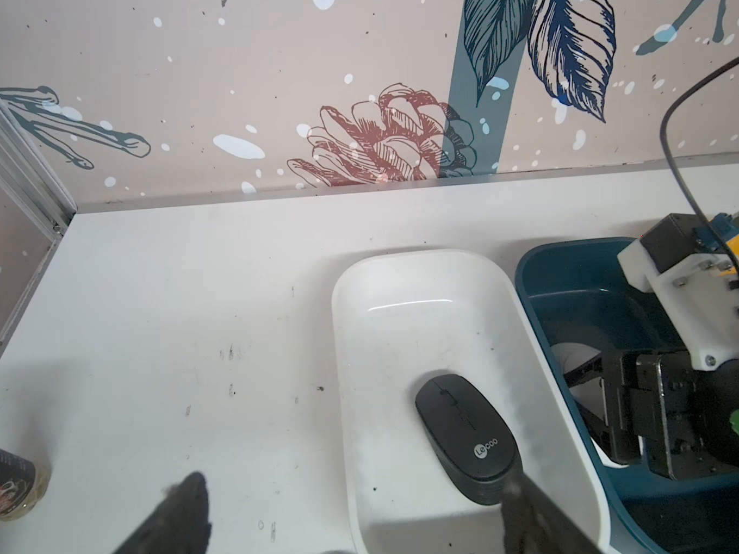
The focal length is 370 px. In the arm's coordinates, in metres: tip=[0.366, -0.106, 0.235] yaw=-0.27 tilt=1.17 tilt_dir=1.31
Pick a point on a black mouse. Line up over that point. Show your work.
Black mouse: pixel (470, 434)
Where the gripper would land: (356, 553)
Offset right in the picture ≈ 0.088 m
Offset up in the picture ≈ 0.074 m
Picture right, in the arm's axes = (cos(yaw), sin(yaw)) = (cos(-0.27), sin(-0.27)) = (0.964, -0.267)
Picture up, in the arm's axes = (-sin(yaw), cos(yaw)) = (0.267, 0.964)
Move = offset right × picture right + offset up × picture up = 0.088 × (0.964, -0.267) + 0.074 × (0.267, 0.964) = (0.105, 0.048) m
Goal = tip + move = (0.366, -0.106) + (0.105, 0.048) = (0.471, -0.058) m
Distance to move = √(0.105² + 0.048²) = 0.115 m
Lined up already (within 0.02 m)? 0.115 ≥ 0.02, so no
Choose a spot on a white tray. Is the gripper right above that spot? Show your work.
White tray: pixel (429, 315)
Where the gripper would land: (356, 553)
Offset right in the picture ≈ 0.077 m
Offset up in the picture ≈ 0.197 m
Picture right, in the arm's axes = (cos(yaw), sin(yaw)) = (cos(-0.27), sin(-0.27)) = (0.964, -0.267)
Picture up, in the arm's axes = (-sin(yaw), cos(yaw)) = (0.267, 0.964)
Move = offset right × picture right + offset up × picture up = 0.077 × (0.964, -0.267) + 0.197 × (0.267, 0.964) = (0.127, 0.169) m
Goal = tip + move = (0.366, -0.106) + (0.127, 0.169) = (0.493, 0.063) m
Distance to move = √(0.127² + 0.169²) = 0.211 m
Lined up (within 0.02 m)? 0.211 ≥ 0.02, so no
